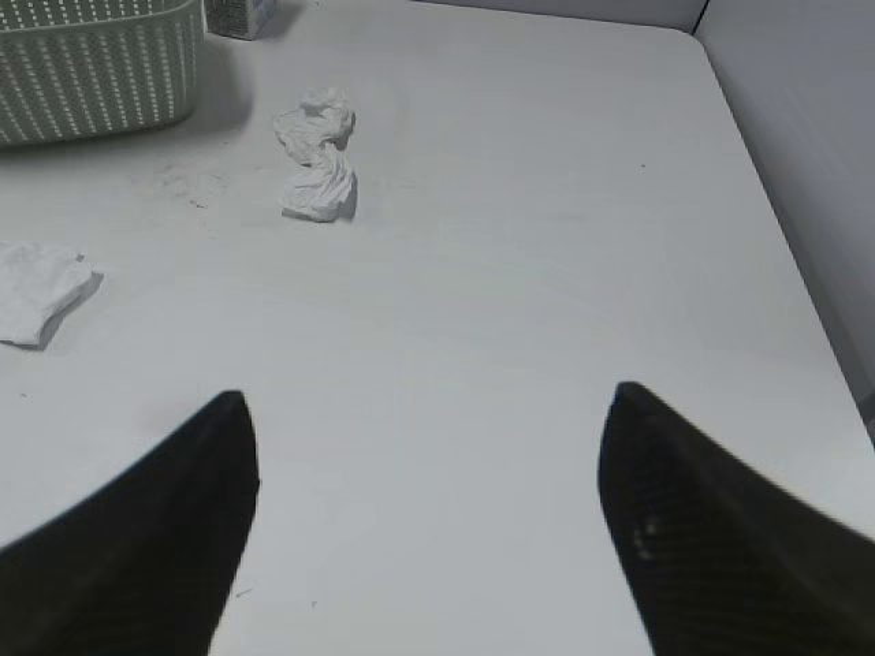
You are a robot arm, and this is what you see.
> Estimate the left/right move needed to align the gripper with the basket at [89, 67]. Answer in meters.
0.204 m to the left
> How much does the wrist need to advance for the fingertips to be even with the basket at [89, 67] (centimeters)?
about 34.2 cm
